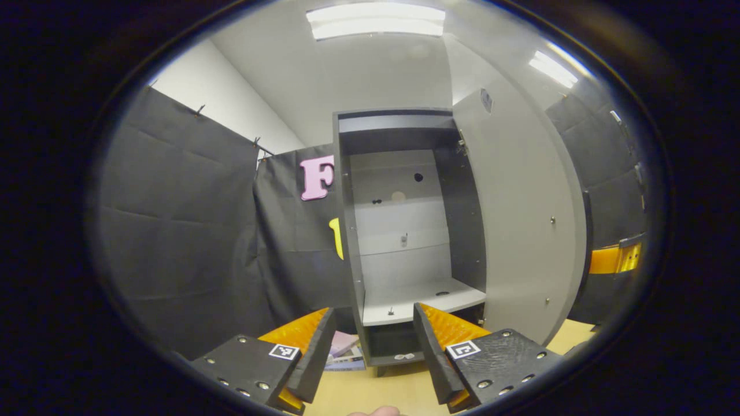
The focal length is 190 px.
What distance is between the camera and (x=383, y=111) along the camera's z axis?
142 mm

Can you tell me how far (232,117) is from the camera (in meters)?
0.396

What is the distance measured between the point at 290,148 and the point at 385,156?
802mm

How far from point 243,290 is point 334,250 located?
170 millimetres

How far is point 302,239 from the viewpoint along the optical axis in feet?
0.921

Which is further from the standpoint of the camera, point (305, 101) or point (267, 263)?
point (305, 101)

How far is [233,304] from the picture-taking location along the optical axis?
0.187 meters

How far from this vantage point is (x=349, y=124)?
0.142m

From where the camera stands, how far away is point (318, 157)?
0.336 meters

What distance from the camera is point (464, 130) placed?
12.9cm

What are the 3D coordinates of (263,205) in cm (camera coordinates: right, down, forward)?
(-19.0, -1.0, 29.4)

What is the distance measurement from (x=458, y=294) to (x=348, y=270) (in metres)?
0.099

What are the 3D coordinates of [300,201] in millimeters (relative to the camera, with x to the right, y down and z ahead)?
(-120, -18, 307)

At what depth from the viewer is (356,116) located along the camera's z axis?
142mm

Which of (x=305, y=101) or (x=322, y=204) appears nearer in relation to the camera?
(x=322, y=204)

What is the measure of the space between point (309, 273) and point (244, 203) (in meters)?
0.178

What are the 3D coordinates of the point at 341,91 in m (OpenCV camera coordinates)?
(-0.113, -0.556, 0.600)

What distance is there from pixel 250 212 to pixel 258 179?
0.274ft

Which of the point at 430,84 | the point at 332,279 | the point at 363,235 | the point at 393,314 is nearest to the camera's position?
the point at 393,314

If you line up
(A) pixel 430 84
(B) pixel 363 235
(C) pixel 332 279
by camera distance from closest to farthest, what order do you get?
(B) pixel 363 235, (C) pixel 332 279, (A) pixel 430 84

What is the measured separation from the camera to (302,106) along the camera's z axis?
2.210 feet

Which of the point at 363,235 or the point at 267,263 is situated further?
the point at 267,263

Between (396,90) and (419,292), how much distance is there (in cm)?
79.7
